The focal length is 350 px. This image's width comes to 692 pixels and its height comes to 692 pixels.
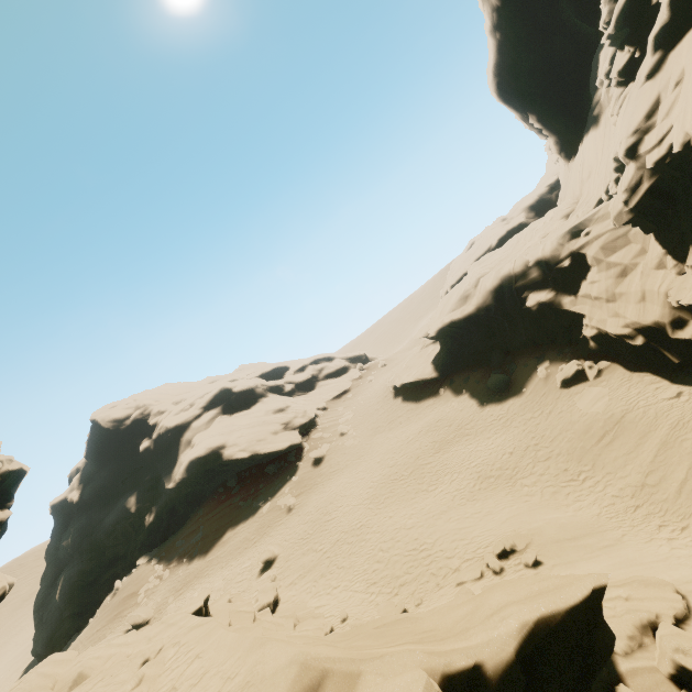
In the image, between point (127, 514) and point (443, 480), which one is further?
point (127, 514)

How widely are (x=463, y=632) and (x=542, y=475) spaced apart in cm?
1267

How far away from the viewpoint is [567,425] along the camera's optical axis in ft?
58.7

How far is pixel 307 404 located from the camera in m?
47.4

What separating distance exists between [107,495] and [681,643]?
56.2 metres

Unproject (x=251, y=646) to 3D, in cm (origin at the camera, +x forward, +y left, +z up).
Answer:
(705, 190, -603)

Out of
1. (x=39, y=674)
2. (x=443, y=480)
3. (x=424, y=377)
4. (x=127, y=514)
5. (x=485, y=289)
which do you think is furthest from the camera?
(x=127, y=514)

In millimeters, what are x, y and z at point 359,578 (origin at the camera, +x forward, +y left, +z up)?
(16375, -607, -10821)

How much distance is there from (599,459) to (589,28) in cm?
2801

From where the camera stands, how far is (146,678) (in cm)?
882

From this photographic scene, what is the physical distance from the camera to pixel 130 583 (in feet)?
112

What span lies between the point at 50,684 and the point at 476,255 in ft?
142

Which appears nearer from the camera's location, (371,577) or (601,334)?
(371,577)

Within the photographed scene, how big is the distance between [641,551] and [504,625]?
8.57m

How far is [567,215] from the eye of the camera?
24.2 meters

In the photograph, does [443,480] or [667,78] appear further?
[443,480]

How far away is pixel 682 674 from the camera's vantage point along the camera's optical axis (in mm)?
6817

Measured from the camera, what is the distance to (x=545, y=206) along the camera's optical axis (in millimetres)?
41409

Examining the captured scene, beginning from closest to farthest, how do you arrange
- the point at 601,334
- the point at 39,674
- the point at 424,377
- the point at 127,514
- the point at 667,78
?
1. the point at 39,674
2. the point at 667,78
3. the point at 601,334
4. the point at 424,377
5. the point at 127,514

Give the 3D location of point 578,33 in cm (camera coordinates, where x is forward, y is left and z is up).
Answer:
(2403, -1585, 2131)

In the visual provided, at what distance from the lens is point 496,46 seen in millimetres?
27859

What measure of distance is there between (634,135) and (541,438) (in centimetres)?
1390

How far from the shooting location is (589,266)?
760 inches
